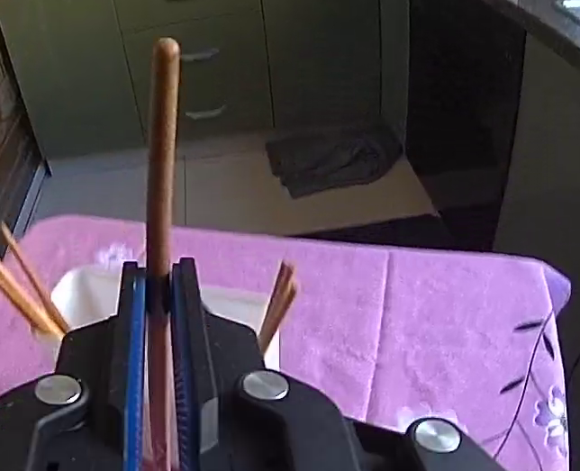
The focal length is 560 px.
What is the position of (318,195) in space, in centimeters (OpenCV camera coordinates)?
(9.4, -12.8, 183.7)

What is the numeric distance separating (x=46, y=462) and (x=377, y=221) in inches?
65.93

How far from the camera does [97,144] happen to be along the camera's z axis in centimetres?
192.5

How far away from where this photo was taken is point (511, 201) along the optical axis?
1133 millimetres

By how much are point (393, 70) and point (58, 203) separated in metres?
1.254

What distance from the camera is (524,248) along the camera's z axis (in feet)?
3.598

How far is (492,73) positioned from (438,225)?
63.1cm

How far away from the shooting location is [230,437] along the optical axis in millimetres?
82

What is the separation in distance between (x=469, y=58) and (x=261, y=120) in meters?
0.939

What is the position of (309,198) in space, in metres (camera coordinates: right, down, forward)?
(0.064, -0.119, 1.820)

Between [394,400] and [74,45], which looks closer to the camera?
[394,400]

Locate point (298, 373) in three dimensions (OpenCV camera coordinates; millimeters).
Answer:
(11, 118, 468)

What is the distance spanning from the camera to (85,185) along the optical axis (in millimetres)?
1927

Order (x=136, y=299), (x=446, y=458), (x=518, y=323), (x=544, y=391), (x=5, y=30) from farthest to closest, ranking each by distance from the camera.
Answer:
(x=5, y=30) → (x=518, y=323) → (x=544, y=391) → (x=136, y=299) → (x=446, y=458)

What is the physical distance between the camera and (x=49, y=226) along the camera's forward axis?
0.630 meters

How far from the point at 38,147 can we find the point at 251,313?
6.108ft

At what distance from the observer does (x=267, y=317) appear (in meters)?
0.253

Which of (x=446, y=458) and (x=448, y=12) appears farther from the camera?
(x=448, y=12)

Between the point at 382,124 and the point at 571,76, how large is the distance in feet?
4.145

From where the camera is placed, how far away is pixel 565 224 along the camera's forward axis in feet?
3.027

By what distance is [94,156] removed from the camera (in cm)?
195.7

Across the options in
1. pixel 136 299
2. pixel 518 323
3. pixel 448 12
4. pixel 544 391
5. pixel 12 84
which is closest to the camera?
pixel 136 299

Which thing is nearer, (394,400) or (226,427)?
(226,427)
